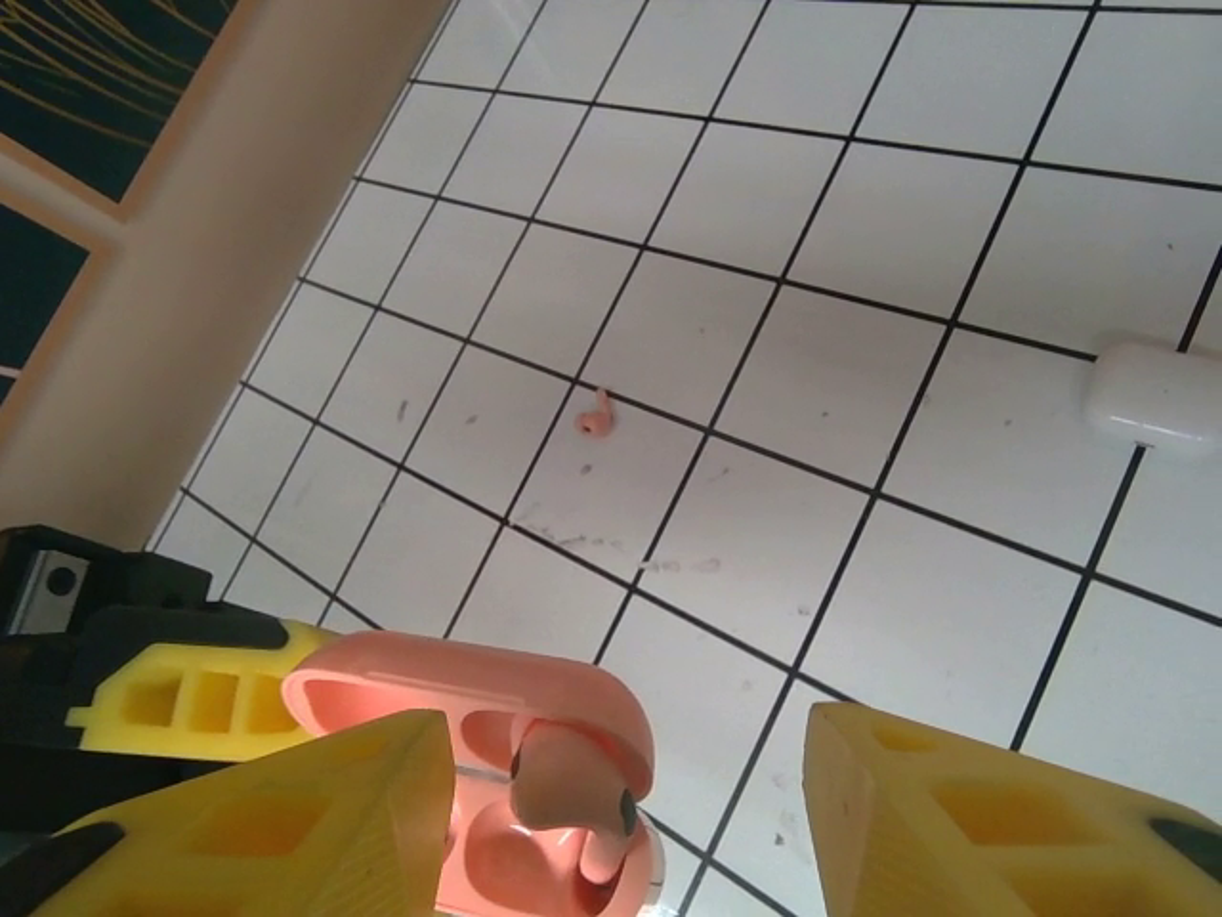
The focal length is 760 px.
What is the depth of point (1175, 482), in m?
0.333
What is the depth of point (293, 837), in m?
0.071
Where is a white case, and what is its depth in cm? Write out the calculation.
Position in the image: (1154, 392)
Opposite edges: (1148, 446), (1168, 352)
Size in pixels = sqrt((1168 - 1148)^2 + (446 - 352)^2) = 96 px
Physical size ≈ 4.3 cm
Distance from the camera = focal length * physical size / size in pixels = 760 * 4.3 / 96 = 34.0 cm
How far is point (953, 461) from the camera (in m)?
0.375
